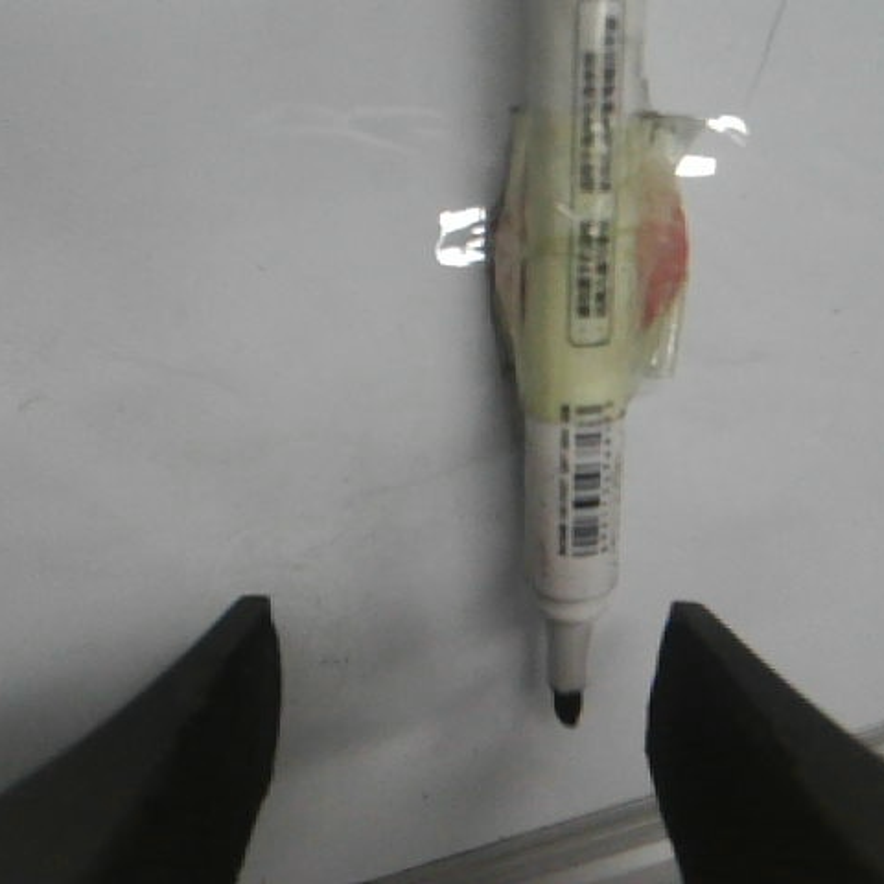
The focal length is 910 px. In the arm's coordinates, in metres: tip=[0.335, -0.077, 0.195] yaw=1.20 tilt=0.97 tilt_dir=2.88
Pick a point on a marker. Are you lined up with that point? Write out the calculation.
Marker: at (586, 352)
Spot straight below the gripper: (505, 783)
Gap right in the picture: about 0.018 m
Gap up in the picture: about 0.037 m
Picture right, in the arm's axes = (cos(yaw), sin(yaw)) = (cos(1.20), sin(1.20)) = (0.362, 0.932)
Picture up, in the arm's axes = (-sin(yaw), cos(yaw)) = (-0.932, 0.362)
Move = gap right * picture right + gap up * picture up = 0.018 * (0.362, 0.932) + 0.037 * (-0.932, 0.362) = (-0.028, 0.030) m
Goal = tip + move = (0.335, -0.077) + (-0.028, 0.030) = (0.307, -0.047) m
Length of the move = sqrt((-0.028)^2 + 0.030^2) = 0.041 m
Lined up (within 0.02 m)? 0.041 >= 0.02, so no
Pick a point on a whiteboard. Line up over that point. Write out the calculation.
Whiteboard: at (155, 369)
Spot straight below the gripper: (505, 783)
Gap right in the picture: about -0.049 m
Gap up in the picture: about 0.047 m
Picture right, in the arm's axes = (cos(yaw), sin(yaw)) = (cos(1.20), sin(1.20)) = (0.362, 0.932)
Picture up, in the arm's axes = (-sin(yaw), cos(yaw)) = (-0.932, 0.362)
Move = gap right * picture right + gap up * picture up = -0.049 * (0.362, 0.932) + 0.047 * (-0.932, 0.362) = (-0.062, -0.029) m
Goal = tip + move = (0.335, -0.077) + (-0.062, -0.029) = (0.273, -0.106) m
Length of the move = sqrt((-0.062)^2 + (-0.029)^2) = 0.068 m
Lined up already (within 0.02 m)? 0.068 >= 0.02, so no
